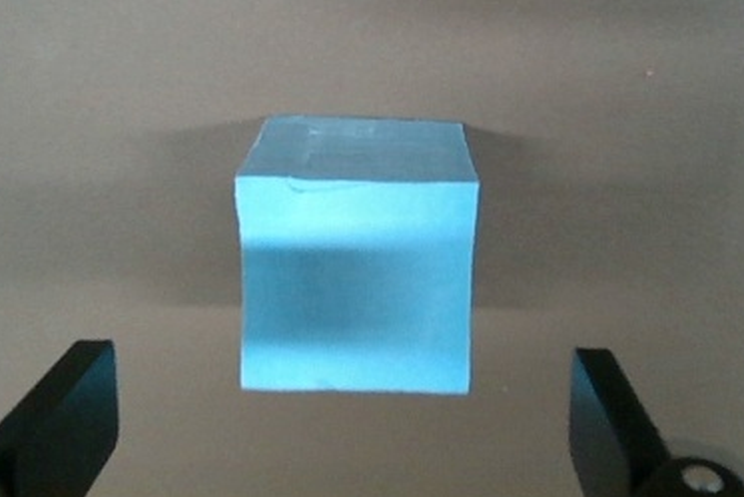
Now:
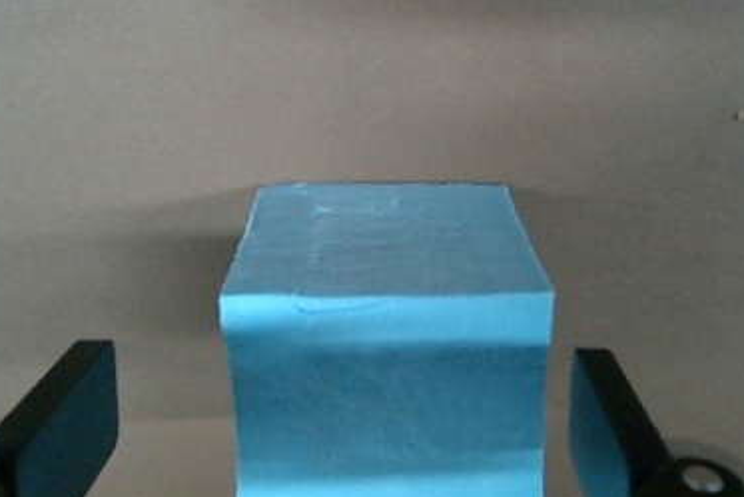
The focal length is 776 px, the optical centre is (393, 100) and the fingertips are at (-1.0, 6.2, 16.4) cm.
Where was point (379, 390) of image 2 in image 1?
[350, 253]
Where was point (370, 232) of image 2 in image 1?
[350, 146]
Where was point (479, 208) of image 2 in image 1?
[436, 135]
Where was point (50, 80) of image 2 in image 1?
[109, 25]
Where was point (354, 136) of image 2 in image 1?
[345, 87]
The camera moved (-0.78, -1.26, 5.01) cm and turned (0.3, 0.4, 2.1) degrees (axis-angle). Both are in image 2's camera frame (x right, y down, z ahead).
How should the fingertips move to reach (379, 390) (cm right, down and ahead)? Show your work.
In image 1: (350, 253)
Lens distortion: small
Corrected for the turn = (350, 253) rotated by (-0.3, -0.4, -2.1) degrees = (350, 259)
Parallax in y = 259 - 390 = -131 px
Pixels from centre = 259 - 100 = 159 px
Depth = (focal length * move down - pixels from centre * move ahead) / parallax = (776 * (-1.26) - 159 * 5.01) / (-131) = (-977.76 - 796.59) / (-131) = -1774.35 / (-131) = 13.5 cm
Right of the camera = (x - centre x) * depth / focal length = (379 - 393) * 13.5 / 776 = -0.2 cm
Down from the camera = (y - centre y) * depth / focal length = (390 - 100) * 13.5 / 776 = 5.0 cm
Offset = (right, down, depth) - fingertips = (-0.2, 5.0, 13.5) - (-1.0, 6.2, 16.4) = (0.8, -1.2, -2.9) cm
Is that point where the fingertips would close? maybe
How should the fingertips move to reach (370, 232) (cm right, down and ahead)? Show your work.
In image 1: (350, 146)
Lens distortion: small
Corrected for the turn = (350, 146) rotated by (-0.3, -0.4, -2.1) degrees = (346, 152)
Parallax in y = 152 - 232 = -80 px
Pixels from centre = 152 - 100 = 52 px
Depth = (focal length * move down - pixels from centre * move ahead) / parallax = (776 * (-1.26) - 52 * 5.01) / (-80) = (-977.76 - 260.52) / (-80) = -1238.28 / (-80) = 15.5 cm
Right of the camera = (x - centre x) * depth / focal length = (370 - 393) * 15.5 / 776 = -0.5 cm
Down from the camera = (y - centre y) * depth / focal length = (232 - 100) * 15.5 / 776 = 2.6 cm
Offset = (right, down, depth) - fingertips = (-0.5, 2.6, 15.5) - (-1.0, 6.2, 16.4) = (0.5, -3.6, -0.9) cm
Is that point where the fingertips would close? no
